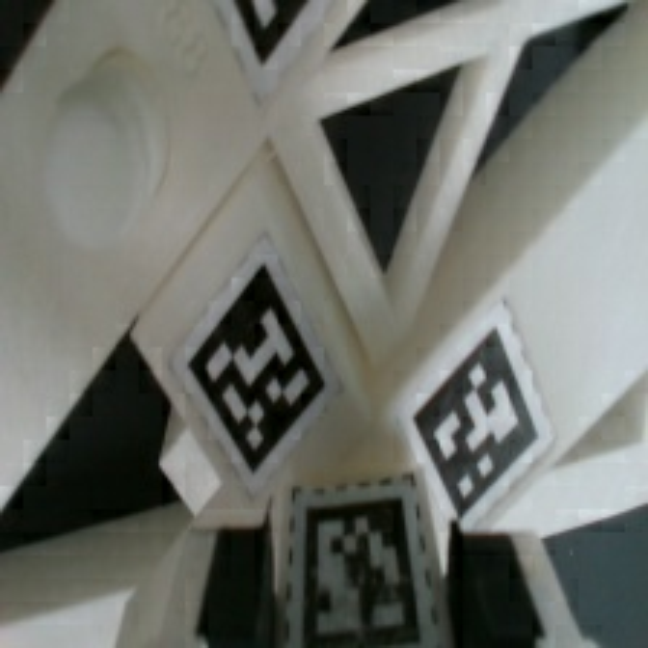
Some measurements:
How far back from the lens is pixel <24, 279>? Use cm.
about 8.4 centimetres
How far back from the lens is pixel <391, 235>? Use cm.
about 19.4 centimetres
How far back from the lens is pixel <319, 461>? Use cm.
about 9.7 centimetres
